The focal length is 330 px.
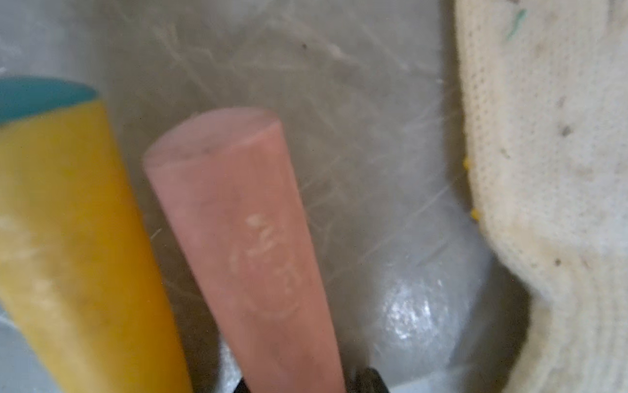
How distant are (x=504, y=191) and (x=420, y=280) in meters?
0.03

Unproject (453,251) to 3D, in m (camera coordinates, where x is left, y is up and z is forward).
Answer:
(-0.036, -0.013, 0.088)

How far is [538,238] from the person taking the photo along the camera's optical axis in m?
0.08

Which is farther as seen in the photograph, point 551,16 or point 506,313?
point 506,313

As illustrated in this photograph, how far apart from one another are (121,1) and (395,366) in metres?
0.11

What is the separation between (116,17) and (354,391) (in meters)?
0.11

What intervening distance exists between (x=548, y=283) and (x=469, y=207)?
0.074 ft

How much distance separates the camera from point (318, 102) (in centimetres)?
7.7

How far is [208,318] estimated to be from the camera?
8.8cm

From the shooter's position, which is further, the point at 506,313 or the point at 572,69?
the point at 506,313

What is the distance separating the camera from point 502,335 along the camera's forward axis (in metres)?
0.10

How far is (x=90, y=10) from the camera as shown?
0.07 meters

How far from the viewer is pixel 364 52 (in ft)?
0.25

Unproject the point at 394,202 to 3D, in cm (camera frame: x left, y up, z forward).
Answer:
(-2.0, -0.1, 8.4)

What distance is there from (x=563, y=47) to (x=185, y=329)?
10.9cm

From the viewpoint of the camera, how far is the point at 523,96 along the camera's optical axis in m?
0.07

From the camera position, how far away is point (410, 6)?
74mm

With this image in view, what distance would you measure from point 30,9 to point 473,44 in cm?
9.6

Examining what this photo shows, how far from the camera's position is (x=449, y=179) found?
0.08 m

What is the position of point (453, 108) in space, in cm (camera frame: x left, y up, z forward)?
(-3.3, 1.9, 7.9)
